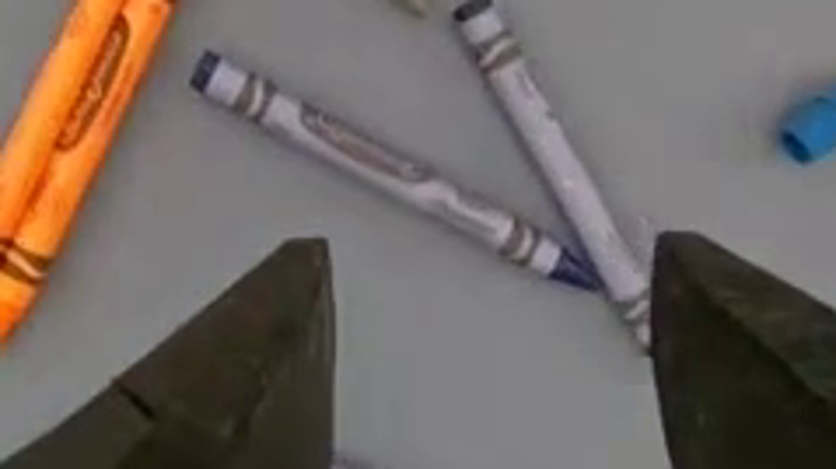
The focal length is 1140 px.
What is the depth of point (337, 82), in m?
0.229
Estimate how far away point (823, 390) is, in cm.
7.3
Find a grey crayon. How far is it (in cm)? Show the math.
Pixel: (239, 89)
Edges: (198, 69), (595, 284)
Span in the image = √((595 - 198)² + (284 - 69)²) = 451 px
Actual span ≈ 9.1 cm
Distance = focal length × actual span / span in the image = 1140 × 9.1 / 451 = 23.0 cm
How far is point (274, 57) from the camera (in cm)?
22.7
